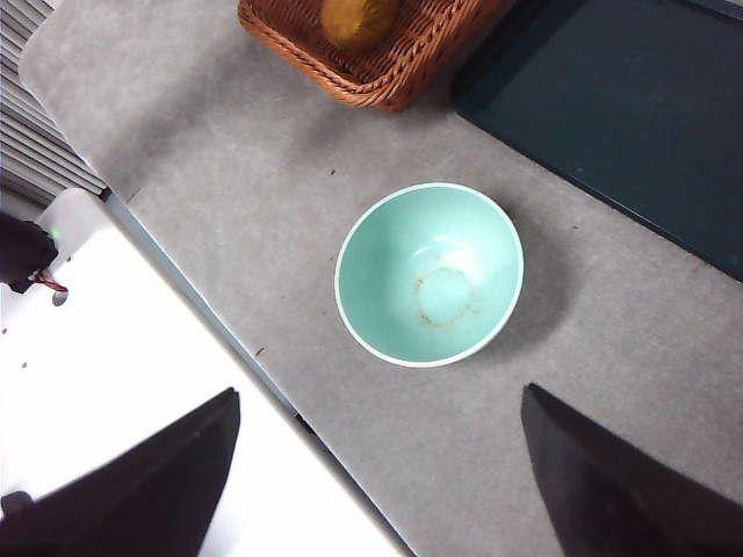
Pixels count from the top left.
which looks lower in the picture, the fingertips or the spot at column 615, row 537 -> The spot at column 615, row 537 is lower in the picture.
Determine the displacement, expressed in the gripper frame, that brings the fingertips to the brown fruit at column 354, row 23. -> Move 2.2 centimeters left, 11.1 centimeters up and 38.2 centimeters forward.
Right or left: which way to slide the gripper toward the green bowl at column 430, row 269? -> Right.
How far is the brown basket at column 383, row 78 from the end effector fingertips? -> Looks like 29.7 centimeters.
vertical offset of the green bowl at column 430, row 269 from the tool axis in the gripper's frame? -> The gripper's vertical error to the green bowl at column 430, row 269, expressed in its own frame, is 5.9 centimeters down.
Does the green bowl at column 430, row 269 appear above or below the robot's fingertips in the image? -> In the image, the green bowl at column 430, row 269 is above the robot's fingertips.
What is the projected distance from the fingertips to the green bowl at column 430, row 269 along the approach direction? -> Approximately 24.9 centimeters.
